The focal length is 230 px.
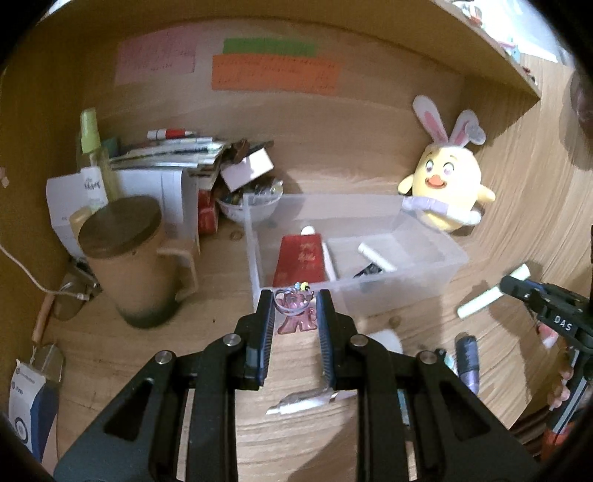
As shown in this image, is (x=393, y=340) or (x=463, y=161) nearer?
(x=393, y=340)

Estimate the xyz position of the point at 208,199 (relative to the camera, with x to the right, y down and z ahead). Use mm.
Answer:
(-121, -56, 296)

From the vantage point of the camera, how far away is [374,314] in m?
0.246

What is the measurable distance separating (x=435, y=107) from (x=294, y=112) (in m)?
0.290

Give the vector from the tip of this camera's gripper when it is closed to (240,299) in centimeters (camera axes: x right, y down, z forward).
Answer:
(-6.4, 3.3, 12.0)

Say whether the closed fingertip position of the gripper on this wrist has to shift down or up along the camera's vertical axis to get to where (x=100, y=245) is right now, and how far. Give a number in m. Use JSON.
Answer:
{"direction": "up", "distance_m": 0.030}

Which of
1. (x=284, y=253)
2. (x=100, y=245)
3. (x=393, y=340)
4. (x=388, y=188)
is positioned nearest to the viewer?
(x=100, y=245)

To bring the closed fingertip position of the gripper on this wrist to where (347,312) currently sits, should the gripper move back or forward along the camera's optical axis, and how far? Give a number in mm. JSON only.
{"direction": "forward", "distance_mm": 91}

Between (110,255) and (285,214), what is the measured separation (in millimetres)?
229

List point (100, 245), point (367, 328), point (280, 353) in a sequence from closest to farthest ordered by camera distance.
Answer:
point (100, 245), point (280, 353), point (367, 328)

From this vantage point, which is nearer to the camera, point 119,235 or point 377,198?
point 119,235

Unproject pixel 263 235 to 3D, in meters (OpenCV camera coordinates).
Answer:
(-0.047, -0.006, 0.327)

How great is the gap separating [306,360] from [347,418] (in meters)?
0.071

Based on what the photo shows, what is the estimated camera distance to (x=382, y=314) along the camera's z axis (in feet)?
0.807

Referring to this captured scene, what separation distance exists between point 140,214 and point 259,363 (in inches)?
6.70

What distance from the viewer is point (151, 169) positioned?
0.659 ft

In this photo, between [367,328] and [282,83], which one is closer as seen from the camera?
[367,328]

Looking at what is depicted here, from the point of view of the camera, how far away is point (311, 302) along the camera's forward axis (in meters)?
0.127

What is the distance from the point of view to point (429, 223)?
0.292 metres

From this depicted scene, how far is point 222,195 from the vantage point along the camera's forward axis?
32.2 centimetres

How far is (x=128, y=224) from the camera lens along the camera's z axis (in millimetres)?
153

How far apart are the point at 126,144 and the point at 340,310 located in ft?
1.376

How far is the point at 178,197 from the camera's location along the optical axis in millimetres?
218

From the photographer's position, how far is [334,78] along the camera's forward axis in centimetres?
31.5

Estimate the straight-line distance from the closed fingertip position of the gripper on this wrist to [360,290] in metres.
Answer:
0.088

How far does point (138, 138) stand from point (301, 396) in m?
0.431

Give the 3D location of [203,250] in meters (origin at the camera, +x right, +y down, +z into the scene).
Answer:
(-0.134, 0.015, 0.310)
